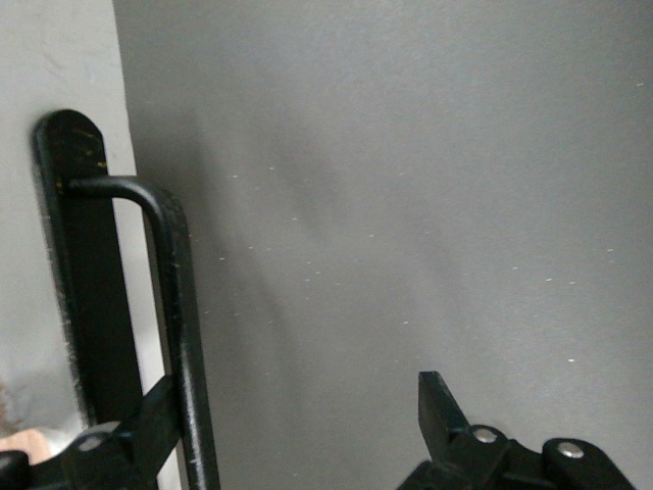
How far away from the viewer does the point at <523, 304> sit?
270mm
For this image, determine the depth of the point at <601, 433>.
281mm
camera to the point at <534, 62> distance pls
241mm
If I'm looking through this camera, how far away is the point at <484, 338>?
278mm
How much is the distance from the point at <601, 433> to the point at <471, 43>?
283mm
